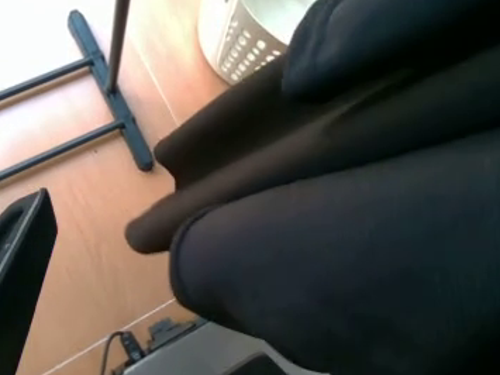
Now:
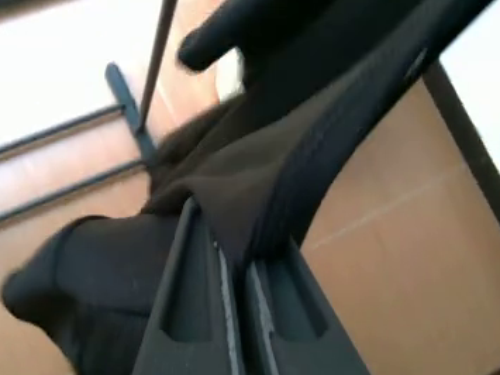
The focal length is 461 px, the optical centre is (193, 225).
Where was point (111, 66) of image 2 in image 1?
[75, 14]
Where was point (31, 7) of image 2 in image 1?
out of view
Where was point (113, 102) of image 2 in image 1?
[79, 57]
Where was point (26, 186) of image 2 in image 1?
out of view
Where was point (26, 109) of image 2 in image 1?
out of view
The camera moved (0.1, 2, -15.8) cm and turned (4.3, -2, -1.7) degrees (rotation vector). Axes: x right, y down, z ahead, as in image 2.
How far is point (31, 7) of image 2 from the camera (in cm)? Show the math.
Same point in image 1: out of view, so can't triangulate
Depth by eye ~ 121.6 cm
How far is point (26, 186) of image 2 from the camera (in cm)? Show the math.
Same point in image 1: out of view, so can't triangulate
Depth by eye ~ 118.8 cm
